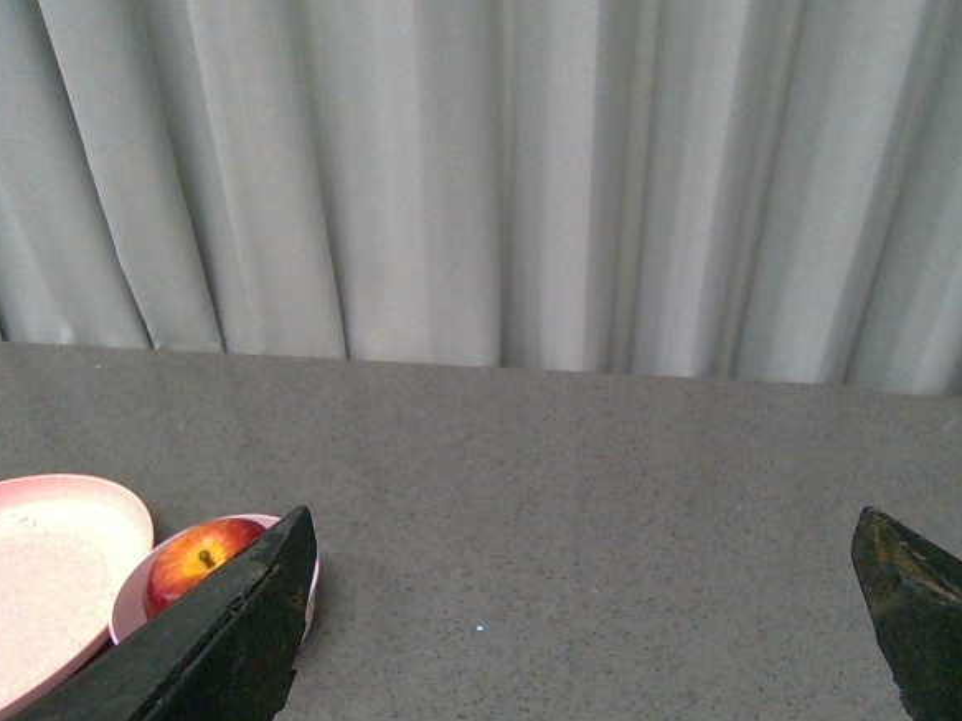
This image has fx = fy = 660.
Q1. to reach the apple at (200, 558) the gripper should move how much each direction in its frame
[cm]
A1. Left: 19.6 cm, then down: 21.6 cm, then forward: 20.3 cm

